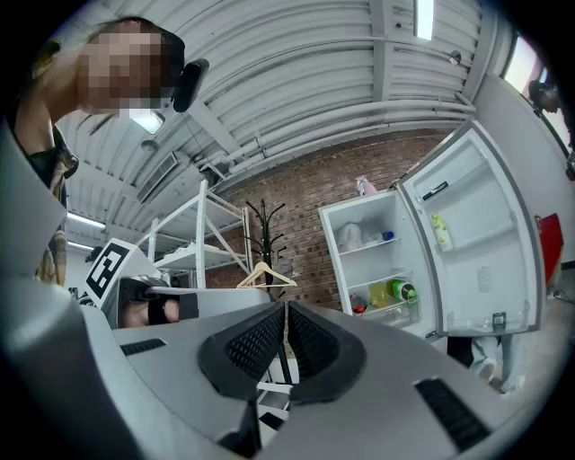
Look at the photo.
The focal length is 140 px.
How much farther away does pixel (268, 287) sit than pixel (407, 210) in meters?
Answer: 0.29 m
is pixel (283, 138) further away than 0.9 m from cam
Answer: Yes
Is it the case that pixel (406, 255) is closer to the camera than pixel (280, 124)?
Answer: Yes
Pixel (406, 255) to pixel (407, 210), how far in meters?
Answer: 0.28 m
